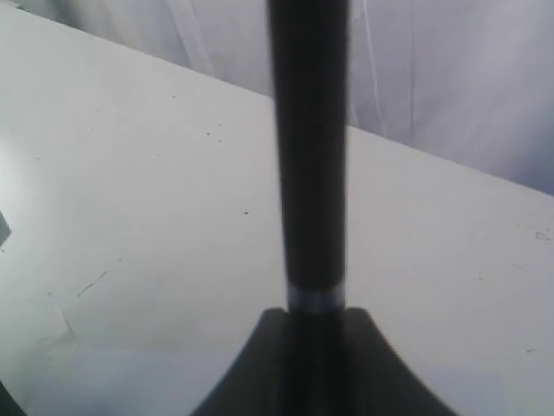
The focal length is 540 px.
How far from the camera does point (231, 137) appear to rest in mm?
530

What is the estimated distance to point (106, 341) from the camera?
38.8 centimetres

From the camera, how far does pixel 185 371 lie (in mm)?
356

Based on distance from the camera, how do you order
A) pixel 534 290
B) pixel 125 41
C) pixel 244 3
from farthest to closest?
pixel 125 41, pixel 244 3, pixel 534 290

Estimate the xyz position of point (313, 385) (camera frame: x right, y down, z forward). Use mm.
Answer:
(7, 33, 100)

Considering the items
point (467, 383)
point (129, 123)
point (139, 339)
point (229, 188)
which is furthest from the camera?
point (129, 123)

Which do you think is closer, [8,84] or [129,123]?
[129,123]

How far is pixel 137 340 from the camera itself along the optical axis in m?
0.382

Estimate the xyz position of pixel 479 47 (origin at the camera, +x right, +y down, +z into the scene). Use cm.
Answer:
(16.9, -13.5, 44.9)

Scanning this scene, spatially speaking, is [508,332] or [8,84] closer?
[508,332]

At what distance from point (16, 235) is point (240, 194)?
8.02 inches

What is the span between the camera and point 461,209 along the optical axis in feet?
1.307

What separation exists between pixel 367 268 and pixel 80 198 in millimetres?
284

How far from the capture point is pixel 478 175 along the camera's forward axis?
16.51 inches

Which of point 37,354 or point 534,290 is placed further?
point 37,354

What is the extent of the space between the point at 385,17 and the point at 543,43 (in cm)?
15.2

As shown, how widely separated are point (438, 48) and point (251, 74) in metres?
0.317

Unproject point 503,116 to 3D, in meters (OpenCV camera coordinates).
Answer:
(0.199, -0.080, 0.470)

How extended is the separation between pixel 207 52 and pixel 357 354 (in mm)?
751

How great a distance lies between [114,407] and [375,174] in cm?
25.7

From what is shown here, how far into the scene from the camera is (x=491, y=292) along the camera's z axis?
0.343m

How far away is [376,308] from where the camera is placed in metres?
0.355

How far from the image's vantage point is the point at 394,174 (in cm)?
44.2
